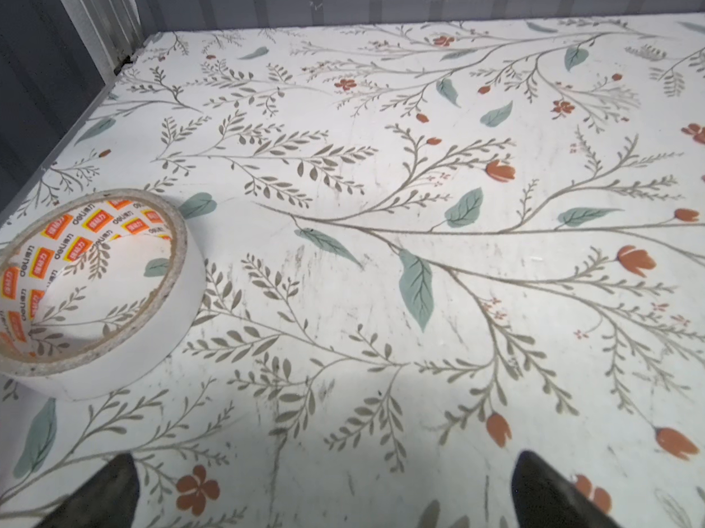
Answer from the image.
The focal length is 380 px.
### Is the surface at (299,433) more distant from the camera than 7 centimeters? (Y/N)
Y

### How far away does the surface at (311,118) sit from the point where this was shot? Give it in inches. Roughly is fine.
The surface at (311,118) is at a depth of 10 inches.

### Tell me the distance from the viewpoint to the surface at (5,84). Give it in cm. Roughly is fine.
In this image, the depth of the surface at (5,84) is roughly 28 centimeters.

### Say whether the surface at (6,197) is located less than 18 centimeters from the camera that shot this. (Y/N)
N

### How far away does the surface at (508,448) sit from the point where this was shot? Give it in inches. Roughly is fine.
Measured from the camera, the surface at (508,448) is 5 inches away.

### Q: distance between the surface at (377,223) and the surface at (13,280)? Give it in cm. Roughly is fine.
The estimated distance from the surface at (13,280) to the surface at (377,223) is 17 centimeters.

